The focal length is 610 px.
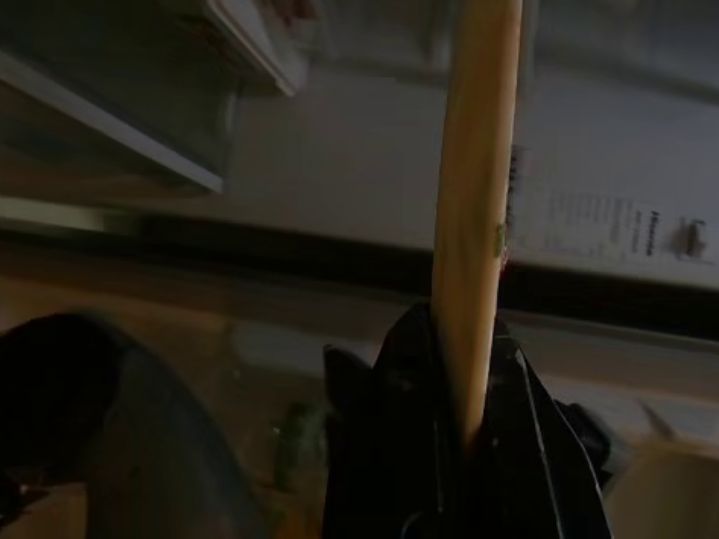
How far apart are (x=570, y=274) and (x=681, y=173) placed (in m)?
0.102

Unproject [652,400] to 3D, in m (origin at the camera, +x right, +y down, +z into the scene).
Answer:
(0.202, 0.090, 0.406)

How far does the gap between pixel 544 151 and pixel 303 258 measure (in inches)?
7.83

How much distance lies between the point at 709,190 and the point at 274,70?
0.314 meters

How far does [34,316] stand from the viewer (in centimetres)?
51.1

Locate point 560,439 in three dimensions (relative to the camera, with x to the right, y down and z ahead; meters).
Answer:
(0.023, 0.020, 0.069)

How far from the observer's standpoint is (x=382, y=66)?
1.483 ft

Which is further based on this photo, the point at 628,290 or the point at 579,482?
the point at 628,290

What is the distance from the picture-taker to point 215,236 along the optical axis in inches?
19.55

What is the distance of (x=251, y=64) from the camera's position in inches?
16.27

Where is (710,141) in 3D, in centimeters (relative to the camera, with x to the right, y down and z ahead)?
(24.3, -8.8, 40.0)

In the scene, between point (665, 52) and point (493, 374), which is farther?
point (665, 52)

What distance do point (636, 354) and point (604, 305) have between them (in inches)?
1.61

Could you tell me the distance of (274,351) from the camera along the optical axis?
0.455 metres

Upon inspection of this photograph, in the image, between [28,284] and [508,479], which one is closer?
[508,479]

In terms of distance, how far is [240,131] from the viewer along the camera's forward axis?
474 mm

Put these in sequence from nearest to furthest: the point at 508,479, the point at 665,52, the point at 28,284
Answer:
1. the point at 508,479
2. the point at 665,52
3. the point at 28,284

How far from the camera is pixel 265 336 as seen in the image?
458 mm

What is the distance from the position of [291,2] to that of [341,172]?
128 millimetres

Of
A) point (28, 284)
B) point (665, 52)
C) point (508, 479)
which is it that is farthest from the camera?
point (28, 284)

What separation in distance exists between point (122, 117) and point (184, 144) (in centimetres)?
13.0

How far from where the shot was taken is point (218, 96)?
1.549ft

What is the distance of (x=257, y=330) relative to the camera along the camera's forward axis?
0.460 metres
